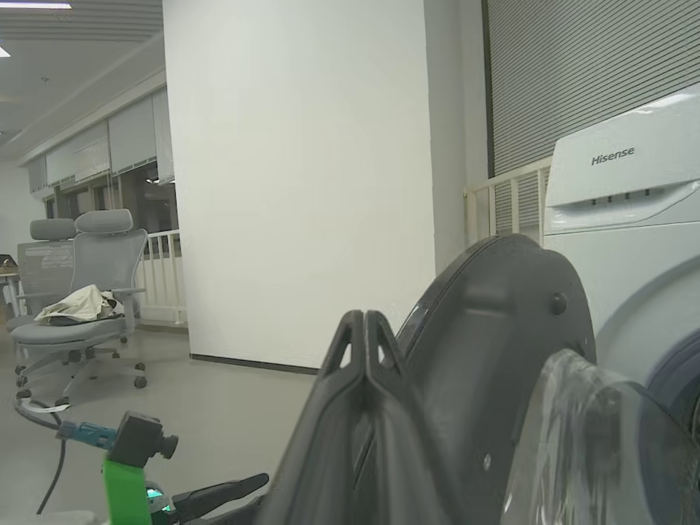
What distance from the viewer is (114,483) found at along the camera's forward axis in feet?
0.853

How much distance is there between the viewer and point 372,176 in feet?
5.486

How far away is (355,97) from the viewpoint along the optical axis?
1.675 m

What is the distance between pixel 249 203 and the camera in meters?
2.063

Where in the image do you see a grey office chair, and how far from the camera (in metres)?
(107, 261), 2.178 metres

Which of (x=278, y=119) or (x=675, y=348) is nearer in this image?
(x=675, y=348)

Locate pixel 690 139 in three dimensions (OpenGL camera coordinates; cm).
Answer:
(31.5, 11.4, -31.4)

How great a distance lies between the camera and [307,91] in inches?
71.60

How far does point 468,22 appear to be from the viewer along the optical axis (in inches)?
65.87

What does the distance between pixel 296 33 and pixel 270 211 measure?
3.045 ft

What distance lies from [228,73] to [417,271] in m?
1.603

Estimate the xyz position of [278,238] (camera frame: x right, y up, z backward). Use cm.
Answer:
(-38.7, 12.7, -193.1)

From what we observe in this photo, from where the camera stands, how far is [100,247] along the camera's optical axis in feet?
7.150

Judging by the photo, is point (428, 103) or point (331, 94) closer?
point (428, 103)

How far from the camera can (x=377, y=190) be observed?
167.8 centimetres

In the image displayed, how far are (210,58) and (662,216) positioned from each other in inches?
95.45

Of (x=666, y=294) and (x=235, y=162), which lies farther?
(x=235, y=162)

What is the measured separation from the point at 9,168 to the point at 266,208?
5042 millimetres
